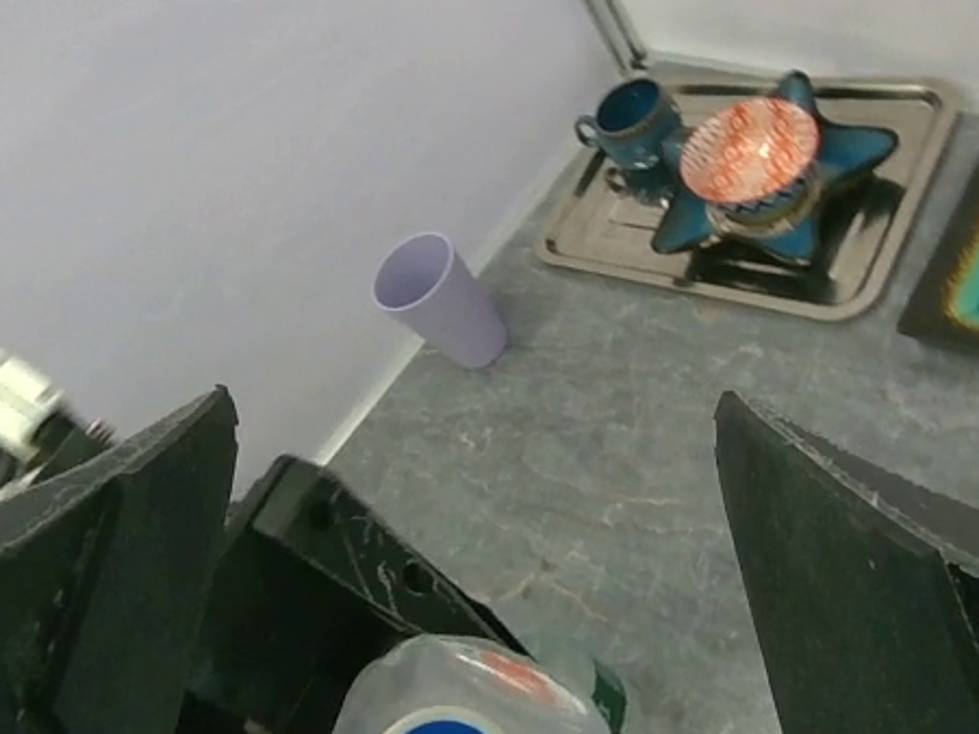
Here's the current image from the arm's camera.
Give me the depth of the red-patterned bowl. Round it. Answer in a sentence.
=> It's 77 centimeters away.
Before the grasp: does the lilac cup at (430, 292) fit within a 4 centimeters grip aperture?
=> Nope
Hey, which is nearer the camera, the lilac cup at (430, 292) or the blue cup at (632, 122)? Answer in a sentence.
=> The lilac cup is closer.
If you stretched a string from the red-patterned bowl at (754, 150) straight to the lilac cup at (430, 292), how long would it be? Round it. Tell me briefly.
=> Around 32 centimeters, point to point.
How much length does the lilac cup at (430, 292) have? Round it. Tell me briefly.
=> Around 14 centimeters, longest side.
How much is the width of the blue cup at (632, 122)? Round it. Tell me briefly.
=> About 8 centimeters, judging by the image.
